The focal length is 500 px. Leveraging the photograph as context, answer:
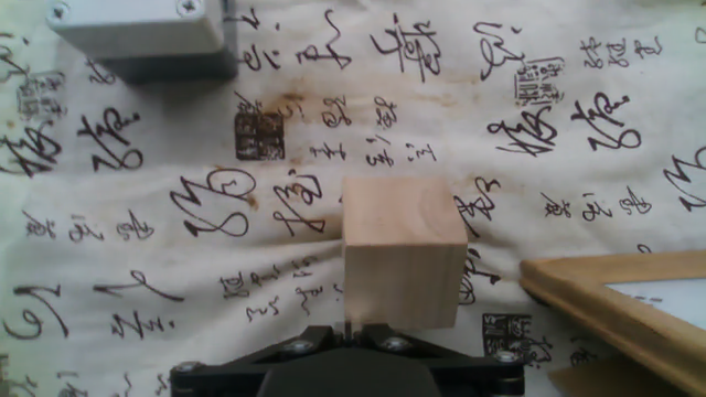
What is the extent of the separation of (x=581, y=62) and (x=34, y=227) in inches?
14.09

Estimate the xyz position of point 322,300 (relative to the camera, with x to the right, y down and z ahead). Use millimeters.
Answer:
(-21, 68, 317)

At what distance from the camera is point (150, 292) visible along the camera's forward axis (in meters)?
0.308

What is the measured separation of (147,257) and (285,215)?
0.088 meters

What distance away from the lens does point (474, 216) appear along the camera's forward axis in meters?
0.319

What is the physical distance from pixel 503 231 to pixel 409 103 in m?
0.102

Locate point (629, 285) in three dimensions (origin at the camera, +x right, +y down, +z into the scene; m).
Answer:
(0.152, 0.051, 0.279)

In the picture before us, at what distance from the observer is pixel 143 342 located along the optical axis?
0.309m

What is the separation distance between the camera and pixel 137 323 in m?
0.308

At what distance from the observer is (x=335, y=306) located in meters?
0.318

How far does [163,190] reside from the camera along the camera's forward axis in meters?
0.310

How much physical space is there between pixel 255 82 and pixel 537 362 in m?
0.254

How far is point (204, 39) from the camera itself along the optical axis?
0.838 ft

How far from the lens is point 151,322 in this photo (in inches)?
12.17

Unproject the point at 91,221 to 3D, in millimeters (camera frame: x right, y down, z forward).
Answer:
(-162, 16, 305)

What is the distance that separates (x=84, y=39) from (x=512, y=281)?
0.918ft

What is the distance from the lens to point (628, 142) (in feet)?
1.055

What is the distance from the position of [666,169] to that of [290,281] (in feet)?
0.828
